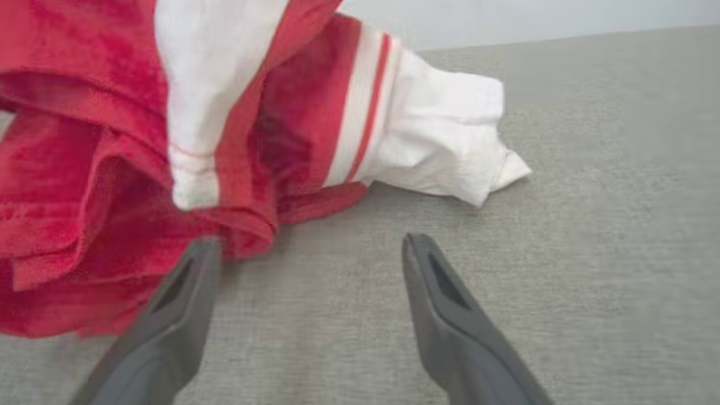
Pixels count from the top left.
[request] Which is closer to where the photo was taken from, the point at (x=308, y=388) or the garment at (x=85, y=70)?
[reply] The garment at (x=85, y=70).
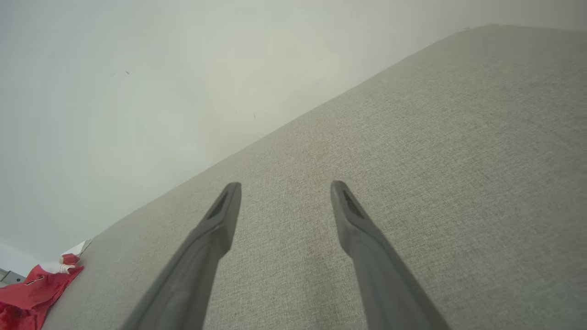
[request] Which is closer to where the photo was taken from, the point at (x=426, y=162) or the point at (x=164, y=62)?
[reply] The point at (x=426, y=162).
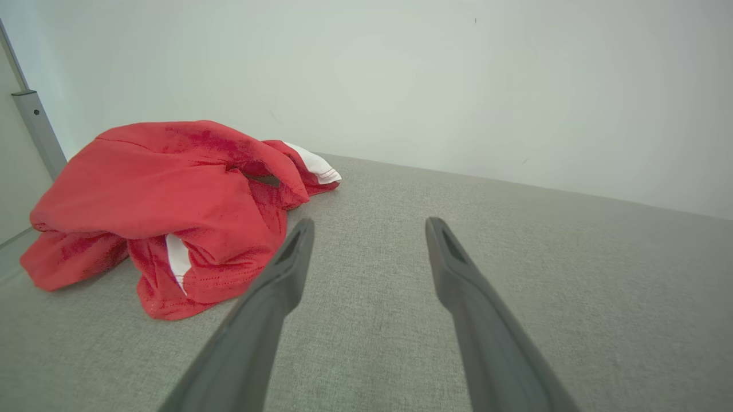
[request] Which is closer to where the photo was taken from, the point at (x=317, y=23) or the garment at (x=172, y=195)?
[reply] The garment at (x=172, y=195).
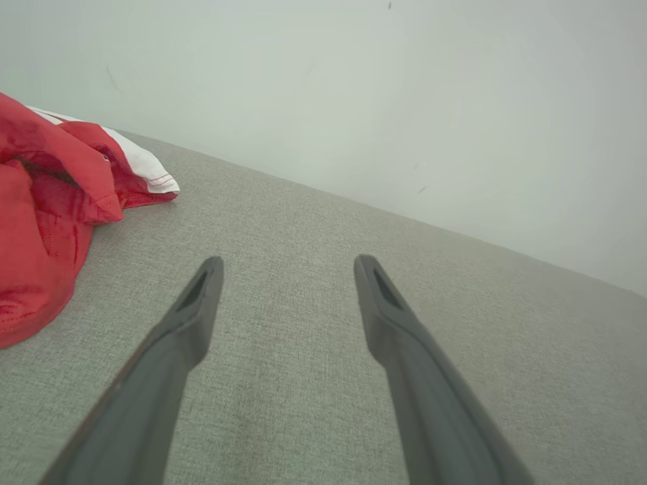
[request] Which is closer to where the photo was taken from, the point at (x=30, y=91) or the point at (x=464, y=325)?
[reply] The point at (x=464, y=325).
